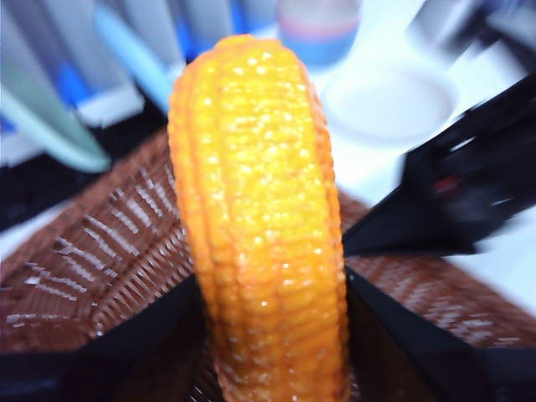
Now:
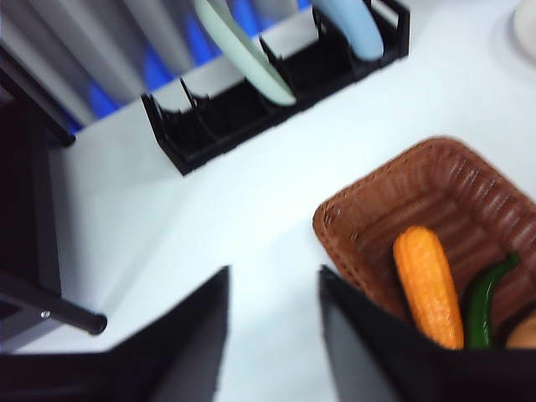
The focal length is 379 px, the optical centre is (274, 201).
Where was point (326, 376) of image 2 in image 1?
out of view
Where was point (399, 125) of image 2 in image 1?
hidden
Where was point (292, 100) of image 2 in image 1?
[103, 163]
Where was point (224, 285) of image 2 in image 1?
on the gripper
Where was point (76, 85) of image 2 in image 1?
out of view
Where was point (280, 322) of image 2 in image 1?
out of view
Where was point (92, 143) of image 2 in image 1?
out of view
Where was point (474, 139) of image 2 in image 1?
hidden
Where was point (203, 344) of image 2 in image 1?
on the gripper
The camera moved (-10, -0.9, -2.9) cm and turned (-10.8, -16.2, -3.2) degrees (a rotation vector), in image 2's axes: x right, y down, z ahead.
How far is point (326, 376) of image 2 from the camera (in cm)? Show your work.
Match in image 1: out of view, so can't triangulate
Estimated depth ≈ 40.4 cm
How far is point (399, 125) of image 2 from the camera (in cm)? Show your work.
Match in image 1: hidden, so can't triangulate
Estimated depth ≈ 54.7 cm
